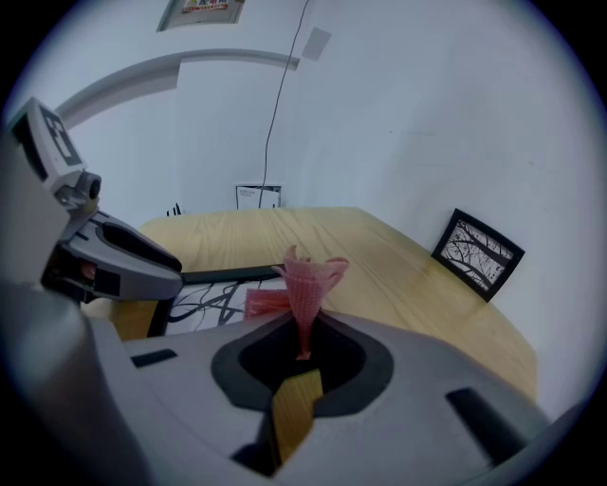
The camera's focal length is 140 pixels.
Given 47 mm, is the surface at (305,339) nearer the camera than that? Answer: no
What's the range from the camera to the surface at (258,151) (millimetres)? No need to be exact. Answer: 738
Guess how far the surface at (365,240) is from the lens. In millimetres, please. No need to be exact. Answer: 267
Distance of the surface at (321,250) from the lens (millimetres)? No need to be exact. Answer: 222
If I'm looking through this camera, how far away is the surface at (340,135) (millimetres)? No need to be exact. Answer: 479
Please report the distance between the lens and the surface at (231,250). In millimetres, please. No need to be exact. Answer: 195
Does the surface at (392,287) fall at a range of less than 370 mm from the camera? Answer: yes
